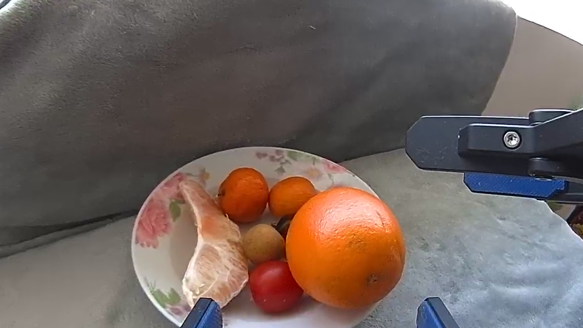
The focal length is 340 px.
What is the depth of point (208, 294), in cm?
16.8
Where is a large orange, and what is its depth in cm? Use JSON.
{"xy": [346, 251], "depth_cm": 15.6}
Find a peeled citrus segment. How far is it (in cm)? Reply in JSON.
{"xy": [216, 274], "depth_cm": 18.1}
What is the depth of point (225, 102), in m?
0.239
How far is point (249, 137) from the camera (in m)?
0.274
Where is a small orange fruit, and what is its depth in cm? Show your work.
Location: (244, 188)
Opposite edges: (225, 179), (263, 210)
Apparent span = sqrt((263 - 225)^2 + (210 - 179)^2) = 49 px
Actual span: about 3.6 cm
Depth = focal length * actual span / apparent span = 340 * 3.6 / 49 = 25.0 cm
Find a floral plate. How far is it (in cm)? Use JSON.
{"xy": [164, 233], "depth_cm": 21.8}
